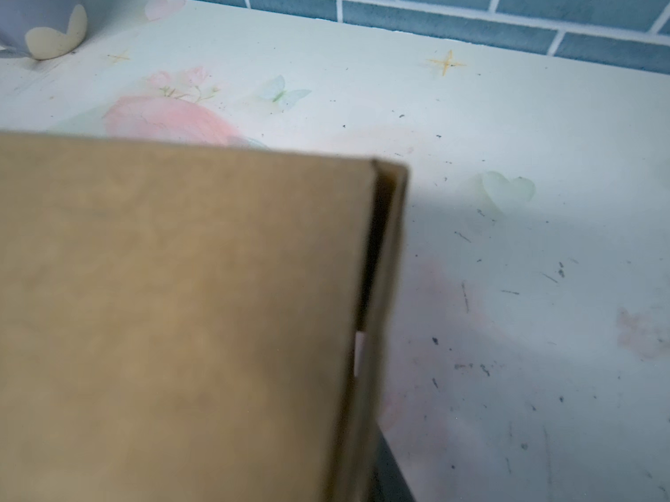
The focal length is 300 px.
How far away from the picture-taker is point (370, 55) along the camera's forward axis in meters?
0.289

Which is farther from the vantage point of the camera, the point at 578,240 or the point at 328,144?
the point at 328,144

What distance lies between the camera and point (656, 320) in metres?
0.163

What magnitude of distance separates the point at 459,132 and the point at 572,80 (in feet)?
0.361

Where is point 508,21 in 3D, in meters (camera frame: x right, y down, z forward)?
(0.162, -0.202, 0.291)

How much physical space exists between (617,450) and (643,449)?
0.037 ft

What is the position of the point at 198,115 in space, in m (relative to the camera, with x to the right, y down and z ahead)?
(-0.121, -0.112, 0.265)

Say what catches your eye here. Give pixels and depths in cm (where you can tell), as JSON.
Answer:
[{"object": "mug", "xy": [9, 13], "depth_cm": 27.4}, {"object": "tabletop", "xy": [539, 303], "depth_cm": 17.0}, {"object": "paper box", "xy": [124, 303]}]

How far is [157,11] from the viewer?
0.359 metres

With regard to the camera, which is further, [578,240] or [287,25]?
[287,25]

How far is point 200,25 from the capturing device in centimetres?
33.6

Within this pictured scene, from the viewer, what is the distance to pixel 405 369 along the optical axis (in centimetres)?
15.7

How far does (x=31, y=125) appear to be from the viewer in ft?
0.899

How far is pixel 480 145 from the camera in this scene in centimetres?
22.8

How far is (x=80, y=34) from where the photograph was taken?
1.075 ft

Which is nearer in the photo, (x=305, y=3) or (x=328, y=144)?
(x=328, y=144)

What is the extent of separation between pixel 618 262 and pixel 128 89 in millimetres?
413

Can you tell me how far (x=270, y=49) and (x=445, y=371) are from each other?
1.031 feet
